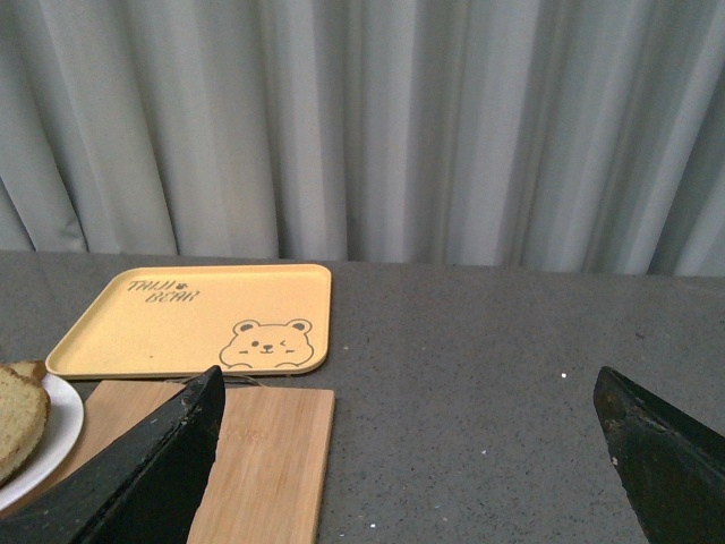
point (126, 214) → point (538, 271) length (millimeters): 642
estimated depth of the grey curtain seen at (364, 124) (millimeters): 647
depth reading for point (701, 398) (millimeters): 461
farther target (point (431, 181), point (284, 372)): point (431, 181)
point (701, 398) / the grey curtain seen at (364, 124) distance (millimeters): 524
